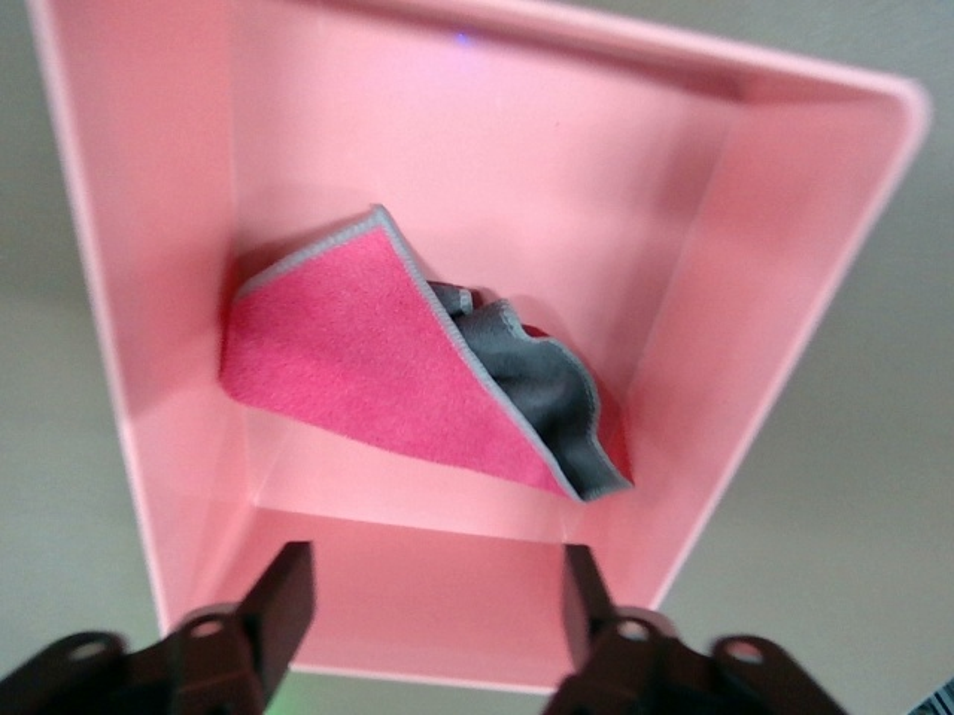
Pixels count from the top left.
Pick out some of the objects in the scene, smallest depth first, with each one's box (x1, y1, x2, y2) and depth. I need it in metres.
- pink plastic bin: [31, 0, 927, 690]; 0.278 m
- pink and gray cloth: [221, 207, 631, 500]; 0.283 m

